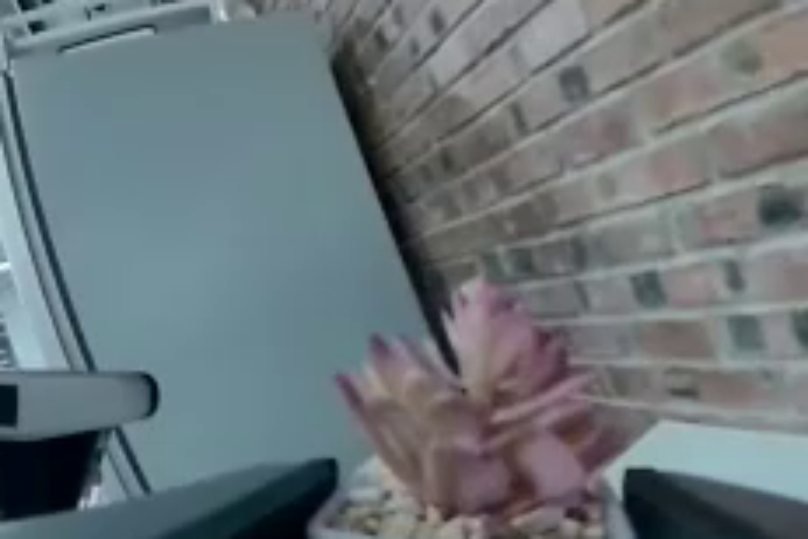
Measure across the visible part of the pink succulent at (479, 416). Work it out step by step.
Real size ≈ 3.6 cm
Opposite edges: (392, 471), (570, 360)
Size in the image = √((570 − 392)² + (471 − 360)²) = 210 px
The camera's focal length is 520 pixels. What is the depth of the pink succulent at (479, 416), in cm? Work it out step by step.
Depth = focal length × real size ÷ size in the image = 520 × 3.6 ÷ 210 = 8.9 cm
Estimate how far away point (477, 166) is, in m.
0.738
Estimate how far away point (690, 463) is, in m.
0.486
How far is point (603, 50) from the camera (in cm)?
50.6
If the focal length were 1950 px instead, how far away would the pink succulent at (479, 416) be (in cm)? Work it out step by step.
Depth = focal length × real size ÷ size in the image = 1950 × 3.6 ÷ 210 = 33.4 cm
